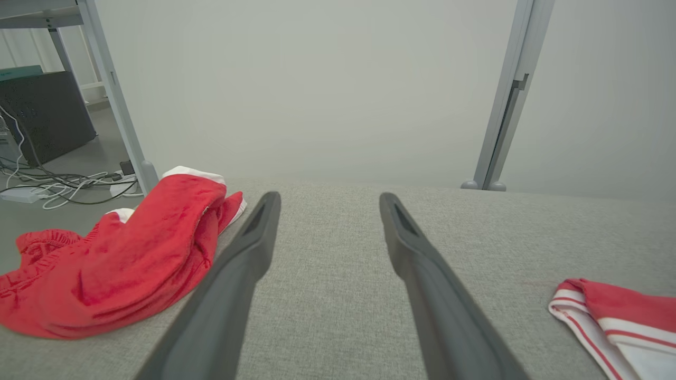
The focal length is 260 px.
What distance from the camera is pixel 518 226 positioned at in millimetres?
295

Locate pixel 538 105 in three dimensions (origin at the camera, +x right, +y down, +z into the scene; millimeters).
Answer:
(453, -173, 577)

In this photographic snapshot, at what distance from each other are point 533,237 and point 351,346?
0.761ft

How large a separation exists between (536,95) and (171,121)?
94.1 cm

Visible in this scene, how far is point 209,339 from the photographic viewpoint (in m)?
0.06

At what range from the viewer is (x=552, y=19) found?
498mm

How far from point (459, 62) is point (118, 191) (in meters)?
1.37

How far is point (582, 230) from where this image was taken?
288 millimetres

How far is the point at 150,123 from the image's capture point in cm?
75.5

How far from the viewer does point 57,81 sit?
51.93 inches

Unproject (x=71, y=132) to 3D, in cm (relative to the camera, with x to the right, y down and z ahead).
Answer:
(-155.9, -28.7, 143.0)

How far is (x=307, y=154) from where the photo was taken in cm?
72.1

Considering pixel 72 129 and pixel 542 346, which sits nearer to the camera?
pixel 542 346

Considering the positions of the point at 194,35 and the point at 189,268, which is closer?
the point at 189,268

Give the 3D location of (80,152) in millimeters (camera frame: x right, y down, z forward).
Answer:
(-1575, -181, 1508)

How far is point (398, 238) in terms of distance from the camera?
0.08 m

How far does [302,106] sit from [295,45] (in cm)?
14.1

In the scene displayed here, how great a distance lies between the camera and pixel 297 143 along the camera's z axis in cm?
70.9

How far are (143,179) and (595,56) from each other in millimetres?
1310

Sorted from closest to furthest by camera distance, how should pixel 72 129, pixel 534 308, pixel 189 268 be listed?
pixel 534 308
pixel 189 268
pixel 72 129

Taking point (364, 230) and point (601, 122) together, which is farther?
point (601, 122)

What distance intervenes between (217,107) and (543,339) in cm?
77.1

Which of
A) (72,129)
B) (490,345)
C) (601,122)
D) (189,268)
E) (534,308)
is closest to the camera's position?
(490,345)
